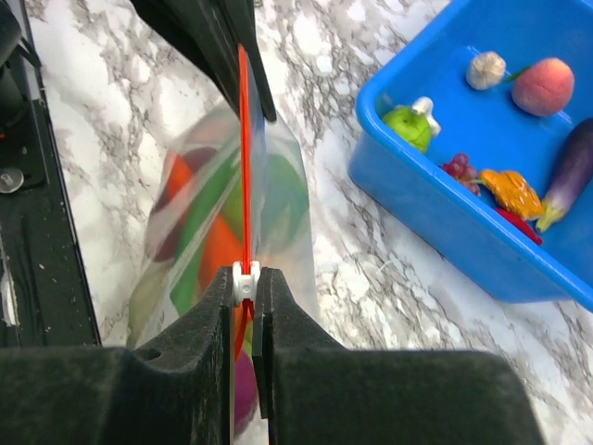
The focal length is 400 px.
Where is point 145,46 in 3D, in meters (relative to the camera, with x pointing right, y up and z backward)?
(-0.192, 0.222, -0.493)

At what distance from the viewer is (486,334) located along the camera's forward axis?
0.455m

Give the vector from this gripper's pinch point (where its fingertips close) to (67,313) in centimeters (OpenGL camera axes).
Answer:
(-19.7, -6.6, -20.9)

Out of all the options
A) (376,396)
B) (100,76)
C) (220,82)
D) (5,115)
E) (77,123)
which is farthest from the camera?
(100,76)

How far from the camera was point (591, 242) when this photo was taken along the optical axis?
0.452 meters

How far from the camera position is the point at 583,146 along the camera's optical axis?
0.545 meters

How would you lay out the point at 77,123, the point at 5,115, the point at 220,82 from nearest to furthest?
the point at 220,82 < the point at 5,115 < the point at 77,123

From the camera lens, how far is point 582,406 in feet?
1.473

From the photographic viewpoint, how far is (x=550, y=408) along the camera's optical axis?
439 mm

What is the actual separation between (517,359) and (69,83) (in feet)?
1.949

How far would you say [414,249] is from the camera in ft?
1.552

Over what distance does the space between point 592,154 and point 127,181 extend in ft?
1.893

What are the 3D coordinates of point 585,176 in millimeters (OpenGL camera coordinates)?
(365, 58, -530)

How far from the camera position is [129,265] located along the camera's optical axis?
387 millimetres

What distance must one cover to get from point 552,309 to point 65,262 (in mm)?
541

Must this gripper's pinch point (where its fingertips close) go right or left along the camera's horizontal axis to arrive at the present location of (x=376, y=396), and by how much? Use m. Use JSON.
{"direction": "right", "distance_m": 0.023}

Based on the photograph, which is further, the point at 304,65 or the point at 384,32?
the point at 384,32

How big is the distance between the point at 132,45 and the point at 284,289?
48.8 centimetres

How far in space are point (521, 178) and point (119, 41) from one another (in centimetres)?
53.5

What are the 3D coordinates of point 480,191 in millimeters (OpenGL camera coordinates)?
(230, 39, -519)

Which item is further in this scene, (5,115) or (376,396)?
(5,115)

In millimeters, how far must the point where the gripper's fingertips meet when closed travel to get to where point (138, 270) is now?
278

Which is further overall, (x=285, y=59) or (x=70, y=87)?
(x=285, y=59)

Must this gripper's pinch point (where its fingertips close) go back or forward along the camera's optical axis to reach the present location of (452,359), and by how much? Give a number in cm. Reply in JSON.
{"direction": "back", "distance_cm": 11.4}

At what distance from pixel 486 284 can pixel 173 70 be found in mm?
446

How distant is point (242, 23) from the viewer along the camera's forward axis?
0.129 m

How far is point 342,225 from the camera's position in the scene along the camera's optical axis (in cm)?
46.2
